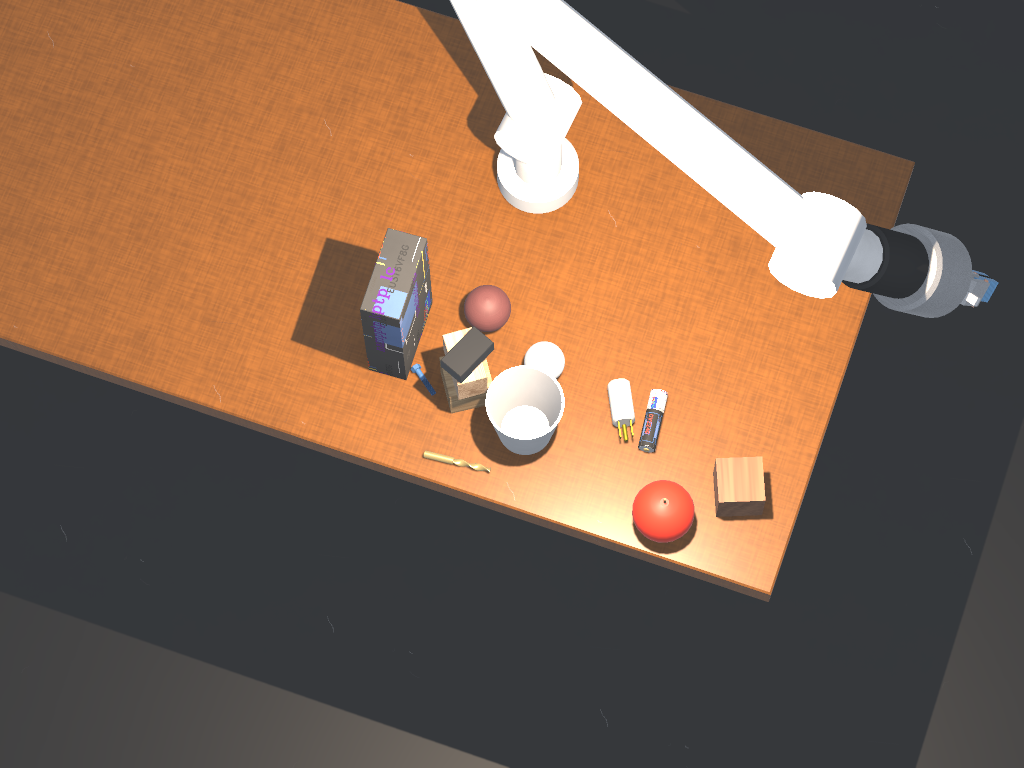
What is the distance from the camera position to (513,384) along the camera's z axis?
9.542 feet

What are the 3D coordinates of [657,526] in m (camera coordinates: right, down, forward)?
(0.147, 0.144, 2.856)

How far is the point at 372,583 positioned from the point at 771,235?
1.263 m

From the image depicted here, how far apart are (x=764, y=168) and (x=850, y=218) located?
9.2 centimetres

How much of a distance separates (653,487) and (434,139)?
478mm

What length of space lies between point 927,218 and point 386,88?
3.491 feet

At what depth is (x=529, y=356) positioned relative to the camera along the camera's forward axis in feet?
9.636

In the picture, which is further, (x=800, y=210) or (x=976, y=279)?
(x=976, y=279)

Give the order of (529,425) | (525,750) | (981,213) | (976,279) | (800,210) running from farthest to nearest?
(981,213), (525,750), (529,425), (976,279), (800,210)

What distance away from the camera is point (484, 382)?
2882 mm

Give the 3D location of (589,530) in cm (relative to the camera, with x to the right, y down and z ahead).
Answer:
(8.0, 15.1, 290.7)

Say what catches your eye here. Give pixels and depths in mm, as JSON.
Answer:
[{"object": "block", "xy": [739, 486], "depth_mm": 2873}, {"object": "ball", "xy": [487, 308], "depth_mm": 2943}]

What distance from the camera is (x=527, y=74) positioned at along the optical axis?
9.220ft

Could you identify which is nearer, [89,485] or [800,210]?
[800,210]

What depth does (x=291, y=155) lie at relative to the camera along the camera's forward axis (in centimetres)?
306.0

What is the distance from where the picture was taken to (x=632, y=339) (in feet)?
9.782

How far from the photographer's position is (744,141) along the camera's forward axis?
3.062m

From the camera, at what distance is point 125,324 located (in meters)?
2.991
